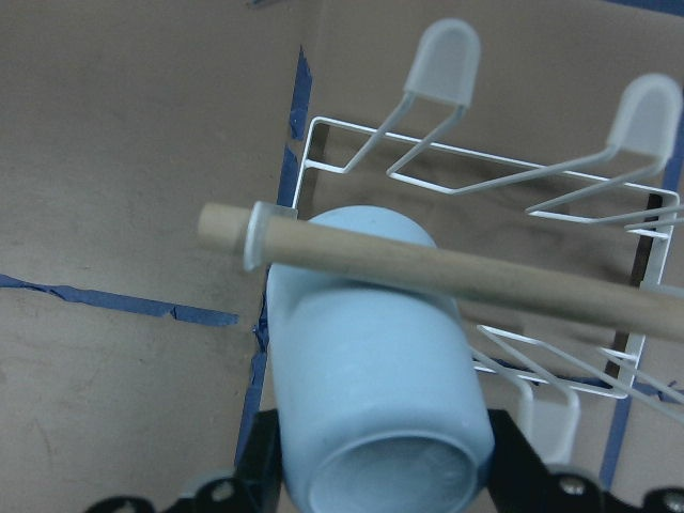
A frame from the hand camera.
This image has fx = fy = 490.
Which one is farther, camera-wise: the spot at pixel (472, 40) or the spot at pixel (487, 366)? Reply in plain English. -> The spot at pixel (487, 366) is further.
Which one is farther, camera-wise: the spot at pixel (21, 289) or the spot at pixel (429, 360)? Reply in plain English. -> The spot at pixel (21, 289) is further.
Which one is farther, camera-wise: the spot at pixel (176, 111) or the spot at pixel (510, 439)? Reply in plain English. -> The spot at pixel (176, 111) is further.
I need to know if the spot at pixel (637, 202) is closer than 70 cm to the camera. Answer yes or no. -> Yes.
